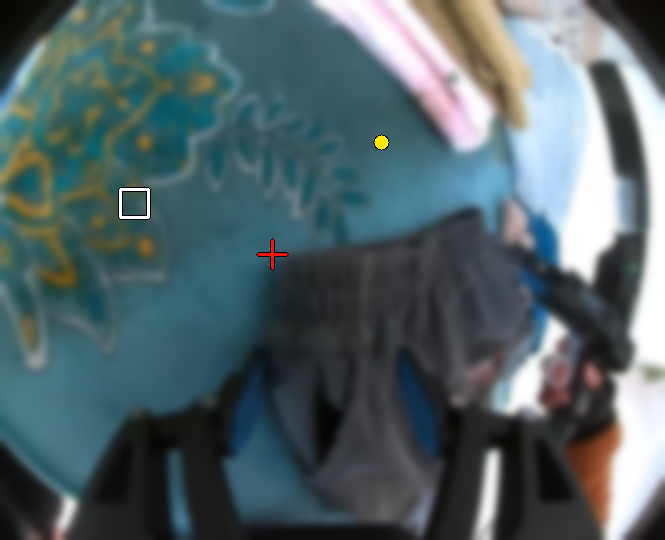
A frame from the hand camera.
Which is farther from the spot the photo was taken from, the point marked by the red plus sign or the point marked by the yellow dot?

point marked by the yellow dot

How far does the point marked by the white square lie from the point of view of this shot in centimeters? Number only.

6.9

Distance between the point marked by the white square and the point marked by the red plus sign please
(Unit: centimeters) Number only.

6.4

